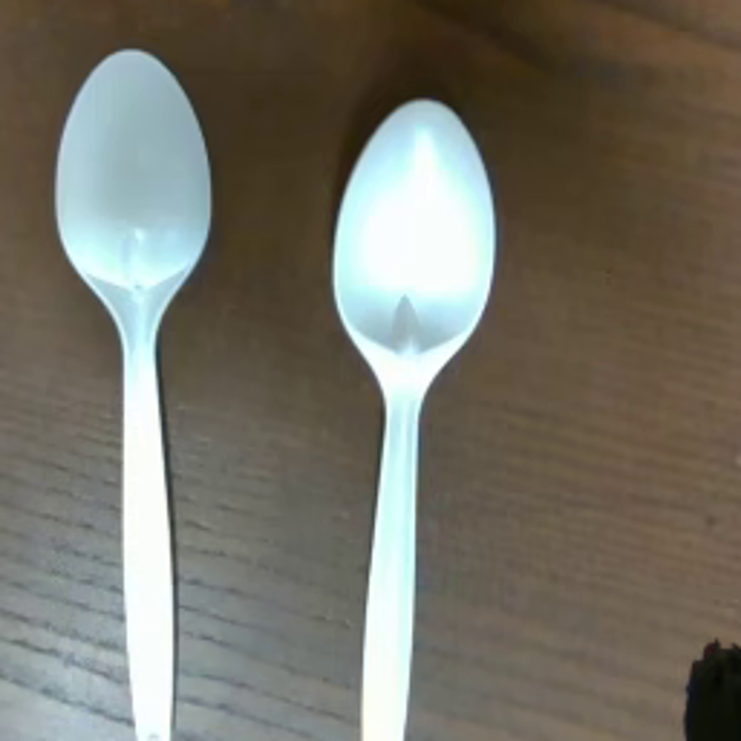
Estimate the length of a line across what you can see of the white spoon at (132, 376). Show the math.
Real span ≈ 16.4 cm
Endpoints: (132, 53), (132, 719)
Apparent span = 719 − 53 = 666 px
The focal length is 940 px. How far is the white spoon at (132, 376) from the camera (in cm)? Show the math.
Depth = focal length × real span ÷ apparent span = 940 × 16.4 ÷ 666 = 23.1 cm
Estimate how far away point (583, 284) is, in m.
0.230
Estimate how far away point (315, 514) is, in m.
0.232
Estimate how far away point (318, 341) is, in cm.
23.1
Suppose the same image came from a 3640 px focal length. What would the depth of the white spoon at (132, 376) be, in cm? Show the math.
Depth = focal length × real span ÷ apparent span = 3640 × 16.4 ÷ 666 = 89.6 cm
